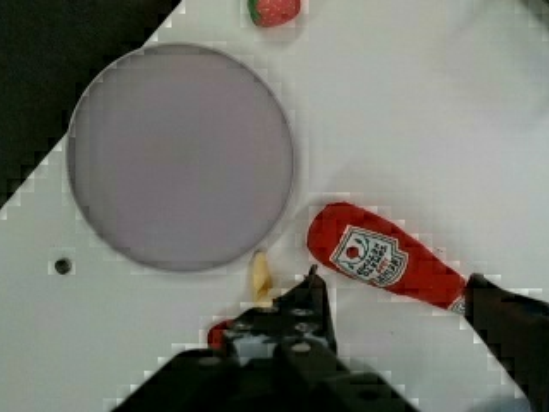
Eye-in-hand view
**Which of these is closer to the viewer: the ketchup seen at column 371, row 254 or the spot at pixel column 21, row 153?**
ketchup seen at column 371, row 254

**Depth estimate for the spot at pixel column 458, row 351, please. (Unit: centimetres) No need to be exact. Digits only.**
59

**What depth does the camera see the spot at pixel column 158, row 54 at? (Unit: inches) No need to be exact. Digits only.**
22

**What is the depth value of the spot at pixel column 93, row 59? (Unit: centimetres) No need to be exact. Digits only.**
129

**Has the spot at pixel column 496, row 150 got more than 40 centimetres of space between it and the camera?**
Yes

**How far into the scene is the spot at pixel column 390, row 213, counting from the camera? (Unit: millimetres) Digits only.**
586

